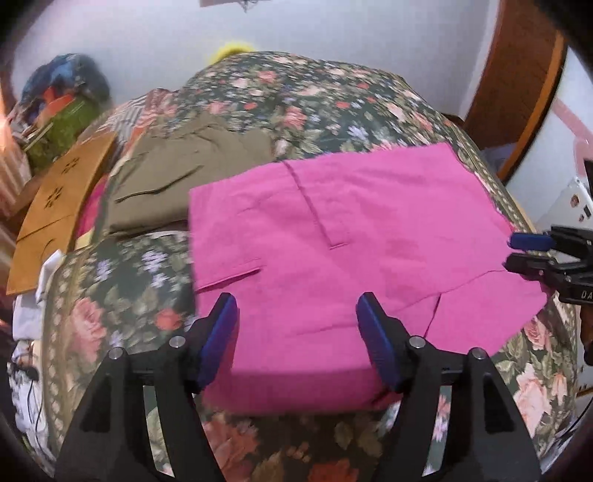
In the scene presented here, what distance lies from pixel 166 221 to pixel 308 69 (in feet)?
1.814

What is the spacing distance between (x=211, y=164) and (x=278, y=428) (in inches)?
10.01

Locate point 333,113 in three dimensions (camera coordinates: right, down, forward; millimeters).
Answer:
(55, -192, 309)

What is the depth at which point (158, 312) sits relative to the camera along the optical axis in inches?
6.03

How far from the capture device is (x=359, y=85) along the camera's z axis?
416 mm

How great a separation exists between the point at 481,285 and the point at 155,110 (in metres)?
0.982

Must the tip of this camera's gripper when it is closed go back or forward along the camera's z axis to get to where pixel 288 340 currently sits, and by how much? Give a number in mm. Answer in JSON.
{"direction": "back", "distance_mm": 24}

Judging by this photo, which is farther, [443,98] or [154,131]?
[443,98]

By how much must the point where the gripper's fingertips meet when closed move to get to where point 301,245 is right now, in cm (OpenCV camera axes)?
(0.3, -3.0, 1.8)

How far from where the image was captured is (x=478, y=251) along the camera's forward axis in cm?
14.1

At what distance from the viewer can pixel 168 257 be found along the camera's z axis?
7.28 inches

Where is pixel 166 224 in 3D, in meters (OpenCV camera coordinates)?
(-0.138, -0.015, 0.212)

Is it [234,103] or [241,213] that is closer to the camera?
[241,213]

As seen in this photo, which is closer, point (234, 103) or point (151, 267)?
point (151, 267)

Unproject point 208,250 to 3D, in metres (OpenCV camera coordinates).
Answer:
(-0.064, 0.009, 0.156)

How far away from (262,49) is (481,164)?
1358 millimetres

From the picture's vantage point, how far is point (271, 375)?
0.094 metres

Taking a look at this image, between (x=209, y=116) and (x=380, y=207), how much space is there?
0.292 metres

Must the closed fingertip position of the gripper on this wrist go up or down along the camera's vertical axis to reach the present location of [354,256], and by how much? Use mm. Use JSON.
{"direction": "up", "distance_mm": 24}

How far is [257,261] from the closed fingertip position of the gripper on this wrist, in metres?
0.034

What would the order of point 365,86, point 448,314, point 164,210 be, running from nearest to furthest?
1. point 448,314
2. point 164,210
3. point 365,86

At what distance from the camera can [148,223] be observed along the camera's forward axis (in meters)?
0.200

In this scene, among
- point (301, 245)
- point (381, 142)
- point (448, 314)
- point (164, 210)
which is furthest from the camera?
point (381, 142)

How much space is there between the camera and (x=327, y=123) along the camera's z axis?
0.305 meters

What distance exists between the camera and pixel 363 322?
0.099 m

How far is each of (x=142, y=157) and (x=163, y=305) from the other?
22.6 cm

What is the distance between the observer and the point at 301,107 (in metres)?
0.316
